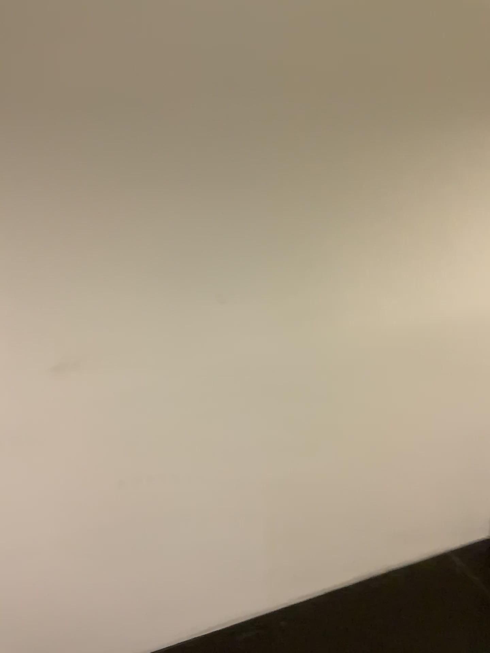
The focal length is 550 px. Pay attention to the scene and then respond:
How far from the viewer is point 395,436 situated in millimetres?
1696

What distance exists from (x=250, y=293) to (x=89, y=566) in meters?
0.85

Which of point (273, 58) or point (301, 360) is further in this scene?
point (301, 360)

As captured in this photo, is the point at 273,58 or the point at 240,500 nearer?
the point at 273,58

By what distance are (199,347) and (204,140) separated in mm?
491

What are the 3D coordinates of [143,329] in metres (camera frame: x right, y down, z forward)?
(-0.24, 0.02, 1.30)

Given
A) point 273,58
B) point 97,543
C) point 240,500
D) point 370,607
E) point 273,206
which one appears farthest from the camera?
point 370,607

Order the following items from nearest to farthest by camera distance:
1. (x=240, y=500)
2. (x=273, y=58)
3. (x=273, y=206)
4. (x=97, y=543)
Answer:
1. (x=273, y=58)
2. (x=273, y=206)
3. (x=97, y=543)
4. (x=240, y=500)

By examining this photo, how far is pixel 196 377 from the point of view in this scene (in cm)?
139

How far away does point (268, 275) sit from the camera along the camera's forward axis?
4.48ft

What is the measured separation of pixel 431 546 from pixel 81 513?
1193mm

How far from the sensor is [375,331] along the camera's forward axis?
154 centimetres

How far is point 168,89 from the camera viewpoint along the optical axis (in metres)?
1.14

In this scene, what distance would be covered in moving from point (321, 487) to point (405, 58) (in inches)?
47.0

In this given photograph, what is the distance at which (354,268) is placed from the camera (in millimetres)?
1459

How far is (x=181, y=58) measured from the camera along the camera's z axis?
113 cm

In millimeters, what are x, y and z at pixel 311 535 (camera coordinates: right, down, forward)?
(208, 668, 1685)

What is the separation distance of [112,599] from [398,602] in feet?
2.93

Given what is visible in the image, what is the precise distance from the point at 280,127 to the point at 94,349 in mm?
671

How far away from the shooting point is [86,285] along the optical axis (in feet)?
3.99

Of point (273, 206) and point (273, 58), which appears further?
point (273, 206)

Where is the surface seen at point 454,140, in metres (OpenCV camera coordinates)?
(0.53, -0.45, 1.38)

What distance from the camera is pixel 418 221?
1.44m
